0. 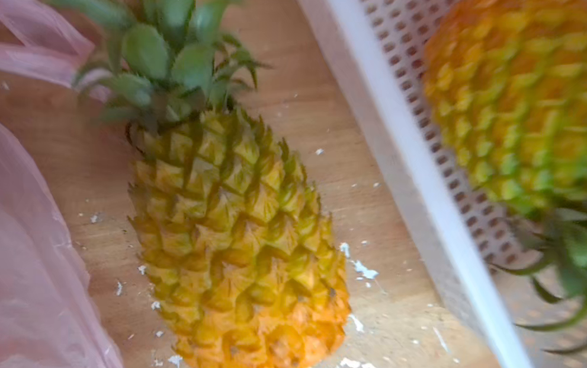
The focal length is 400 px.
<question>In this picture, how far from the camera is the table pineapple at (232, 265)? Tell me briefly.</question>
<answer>Roughly 6.5 in.</answer>
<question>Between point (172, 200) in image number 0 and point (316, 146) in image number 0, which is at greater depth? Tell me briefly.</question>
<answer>point (316, 146) in image number 0</answer>
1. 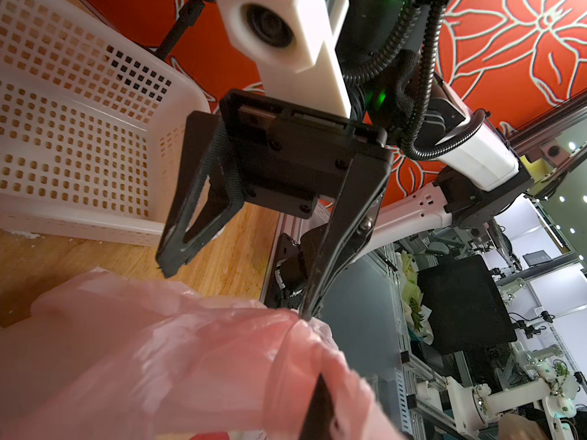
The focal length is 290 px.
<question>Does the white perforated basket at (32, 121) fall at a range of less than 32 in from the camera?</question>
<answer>Yes.</answer>
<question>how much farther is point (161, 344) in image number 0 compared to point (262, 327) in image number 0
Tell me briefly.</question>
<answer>2.8 in behind.</answer>
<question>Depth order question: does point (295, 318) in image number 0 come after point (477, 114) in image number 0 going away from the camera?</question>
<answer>No.</answer>
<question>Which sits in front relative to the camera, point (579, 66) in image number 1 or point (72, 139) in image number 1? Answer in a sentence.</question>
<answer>Pretty sure it's point (72, 139) in image number 1.</answer>
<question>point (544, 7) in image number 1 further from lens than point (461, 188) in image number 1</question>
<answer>Yes.</answer>
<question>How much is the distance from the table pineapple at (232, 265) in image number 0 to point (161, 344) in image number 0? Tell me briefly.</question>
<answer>Around 4.4 in.</answer>
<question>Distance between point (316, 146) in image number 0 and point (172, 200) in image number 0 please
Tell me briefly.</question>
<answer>approx 5.2 in</answer>
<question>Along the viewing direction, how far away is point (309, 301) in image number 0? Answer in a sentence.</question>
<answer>Its depth is about 6.8 in.</answer>
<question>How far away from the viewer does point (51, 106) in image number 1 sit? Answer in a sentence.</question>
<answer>The camera is 16.5 in from point (51, 106) in image number 1.</answer>
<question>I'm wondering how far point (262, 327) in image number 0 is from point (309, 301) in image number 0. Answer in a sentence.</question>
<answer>That's roughly 0.9 in.</answer>
